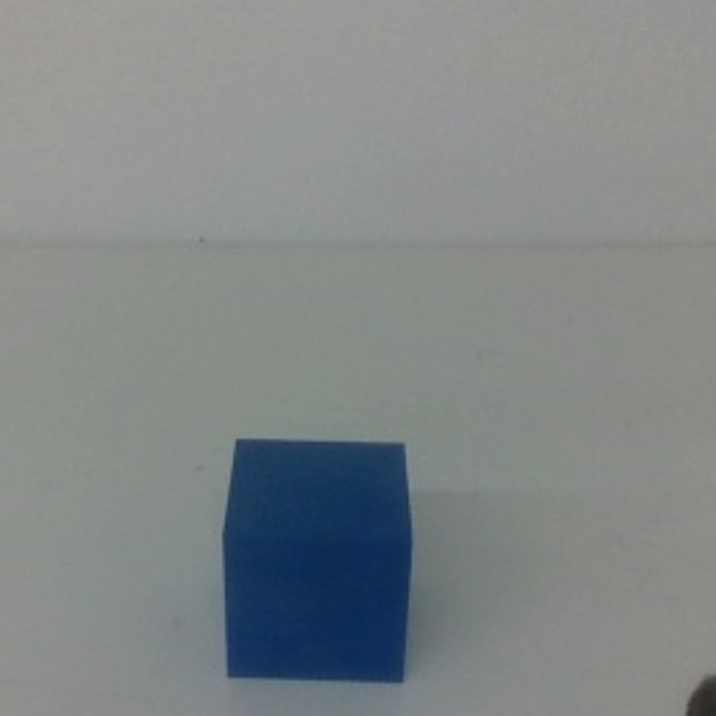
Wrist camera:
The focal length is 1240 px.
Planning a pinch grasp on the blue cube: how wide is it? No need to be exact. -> Around 0.05 m
